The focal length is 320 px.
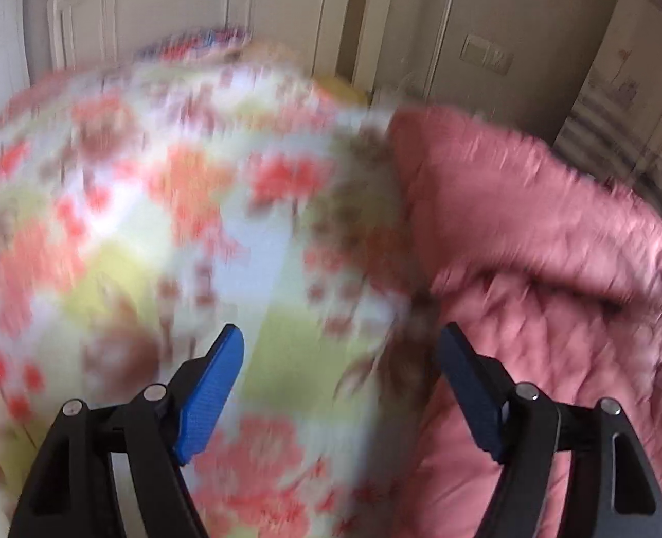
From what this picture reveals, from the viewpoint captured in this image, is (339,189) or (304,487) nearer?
(304,487)

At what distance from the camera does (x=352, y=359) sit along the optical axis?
0.160m

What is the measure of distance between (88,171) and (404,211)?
24.3cm

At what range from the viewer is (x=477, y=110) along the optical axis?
945 millimetres

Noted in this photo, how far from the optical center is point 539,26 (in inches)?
25.45

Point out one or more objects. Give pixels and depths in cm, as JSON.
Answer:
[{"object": "blurred floral bedspread", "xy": [163, 218], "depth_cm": 18.9}]

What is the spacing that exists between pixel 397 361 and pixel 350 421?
0.042 m

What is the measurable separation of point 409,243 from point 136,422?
0.645ft

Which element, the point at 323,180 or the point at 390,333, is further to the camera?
the point at 323,180

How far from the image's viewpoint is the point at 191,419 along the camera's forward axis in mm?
70

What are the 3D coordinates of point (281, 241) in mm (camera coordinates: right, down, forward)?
(-33, -18, 206)

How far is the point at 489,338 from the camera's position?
0.463 feet

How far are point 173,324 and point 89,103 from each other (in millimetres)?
247

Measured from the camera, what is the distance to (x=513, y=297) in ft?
0.522

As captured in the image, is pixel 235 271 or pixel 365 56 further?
pixel 365 56

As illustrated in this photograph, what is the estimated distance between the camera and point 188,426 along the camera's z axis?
0.222 feet

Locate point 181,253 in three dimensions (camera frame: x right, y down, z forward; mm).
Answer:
(-94, -9, 184)

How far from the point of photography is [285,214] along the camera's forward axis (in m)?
0.223
